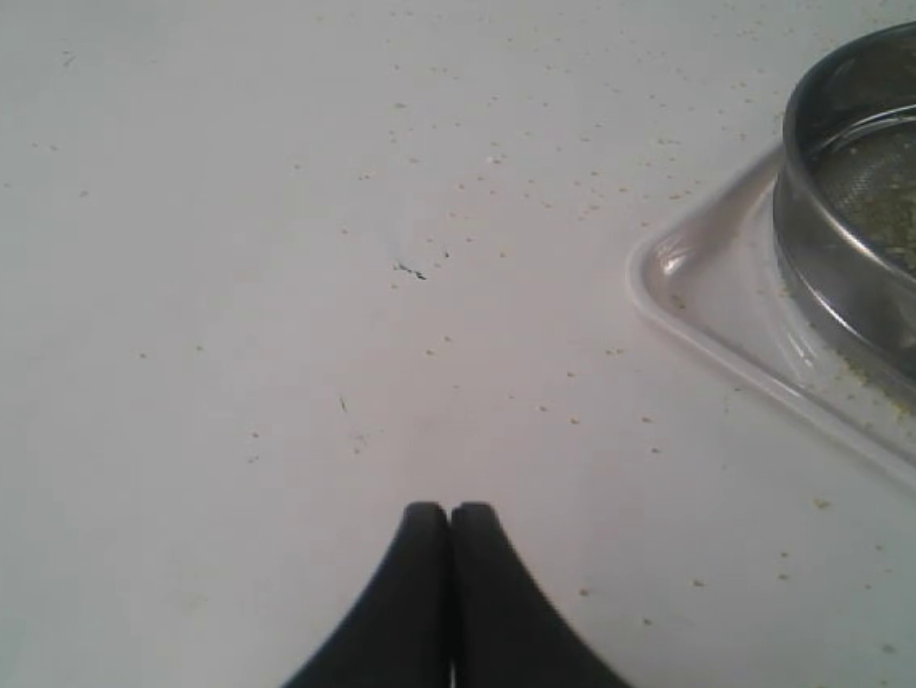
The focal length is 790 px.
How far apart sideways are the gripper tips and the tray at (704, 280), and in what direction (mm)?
102 mm right.
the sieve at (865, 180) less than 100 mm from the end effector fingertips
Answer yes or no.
No.
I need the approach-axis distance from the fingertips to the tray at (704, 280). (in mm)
Approximately 196 mm.
